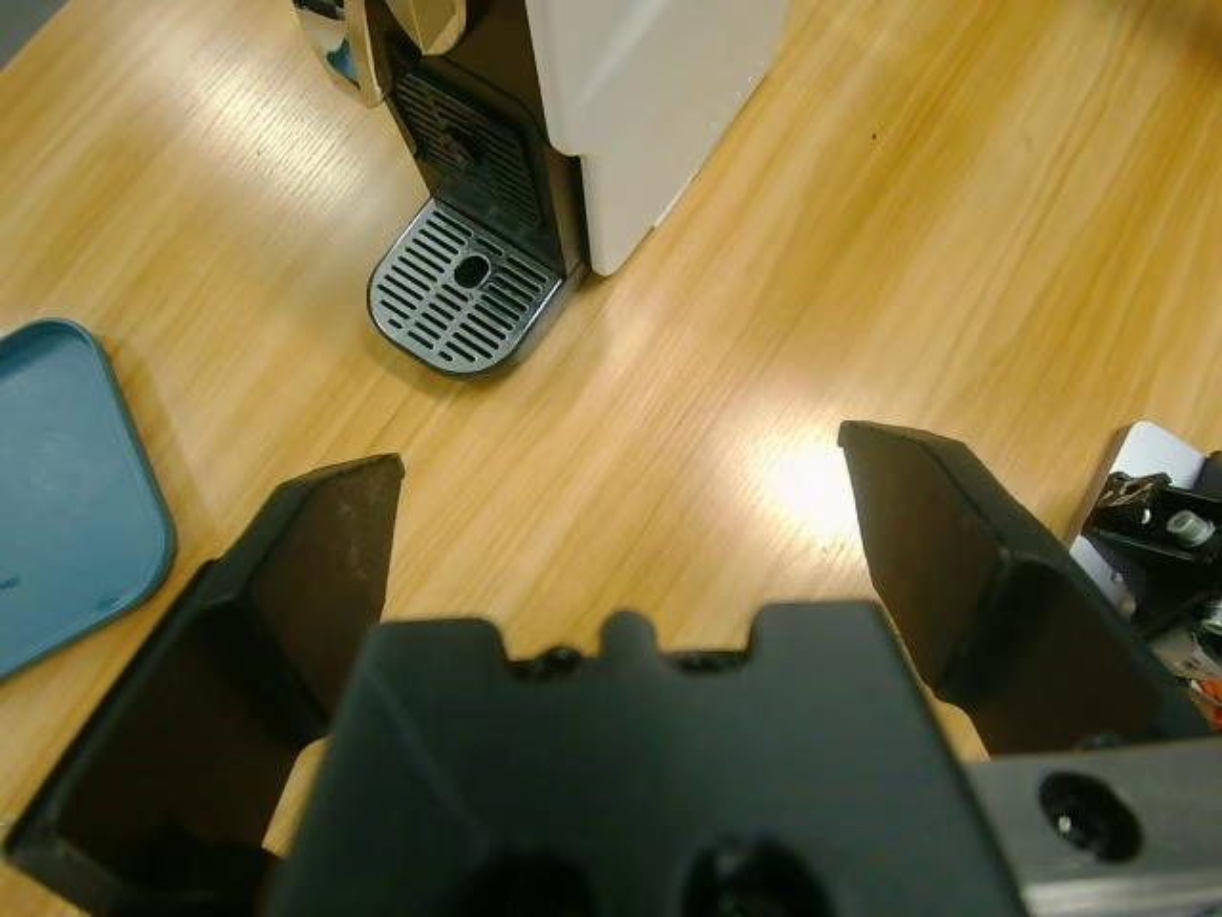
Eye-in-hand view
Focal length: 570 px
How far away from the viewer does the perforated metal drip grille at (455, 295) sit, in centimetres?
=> 28.5
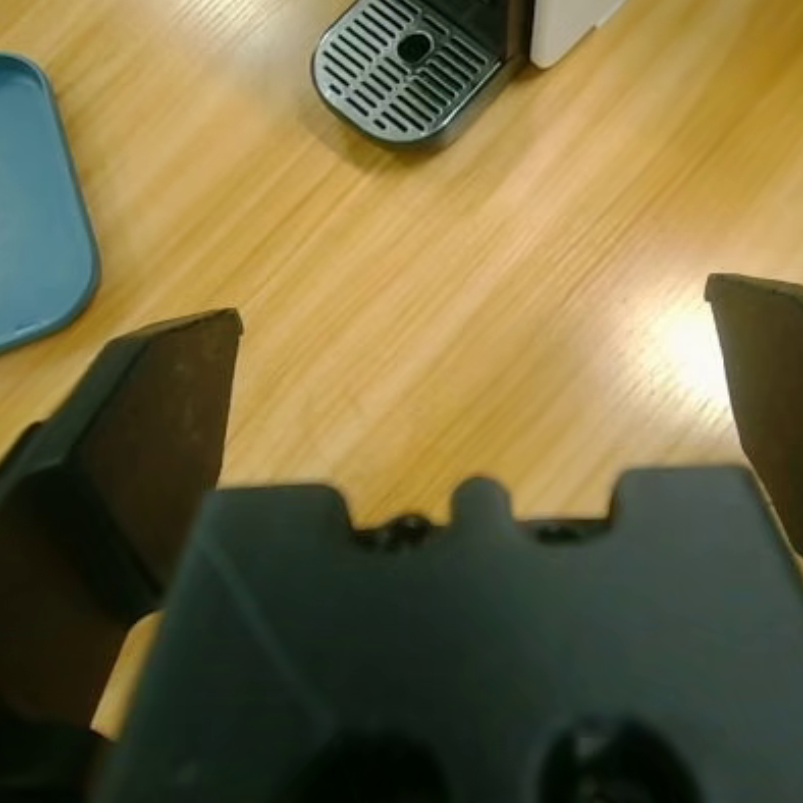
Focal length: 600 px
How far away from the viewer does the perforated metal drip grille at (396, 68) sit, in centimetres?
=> 31.3
